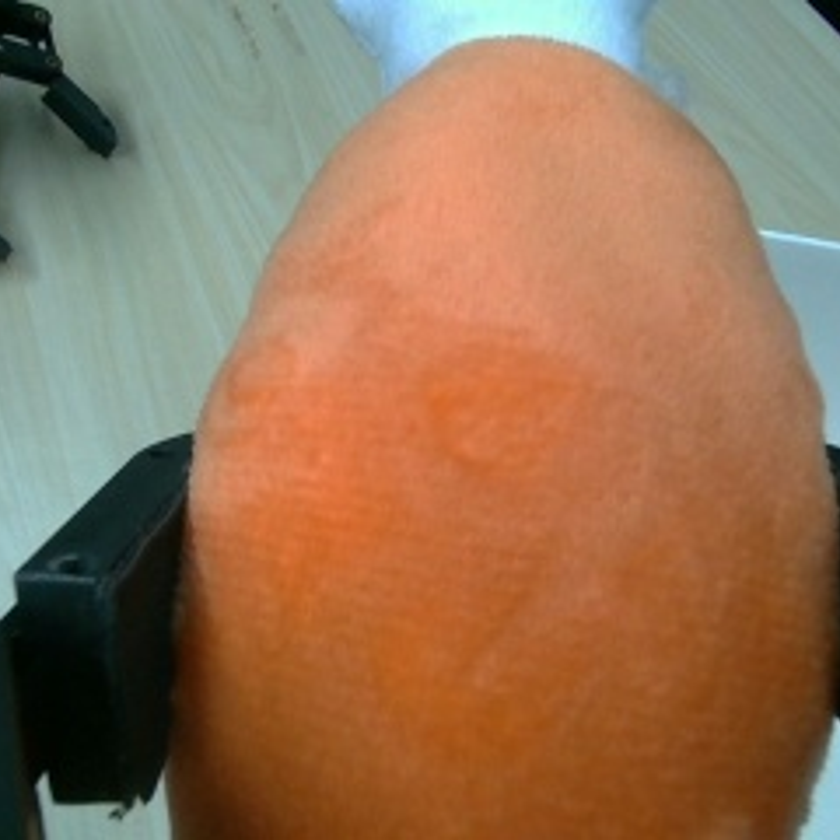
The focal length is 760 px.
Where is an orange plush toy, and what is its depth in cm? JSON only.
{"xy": [509, 607], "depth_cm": 6.1}
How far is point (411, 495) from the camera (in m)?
0.062
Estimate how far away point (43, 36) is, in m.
0.383
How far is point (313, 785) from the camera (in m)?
0.064
